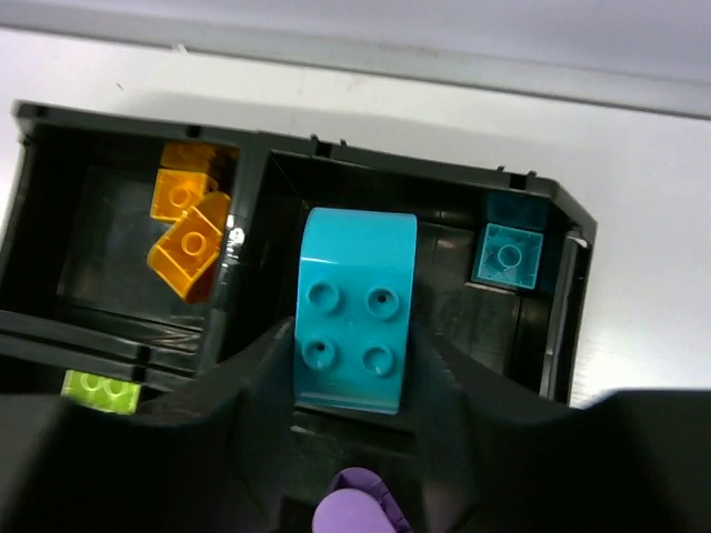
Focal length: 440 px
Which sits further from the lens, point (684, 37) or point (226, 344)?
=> Point (684, 37)
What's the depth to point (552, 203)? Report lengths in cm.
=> 19.8 centimeters
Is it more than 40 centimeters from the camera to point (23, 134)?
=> No
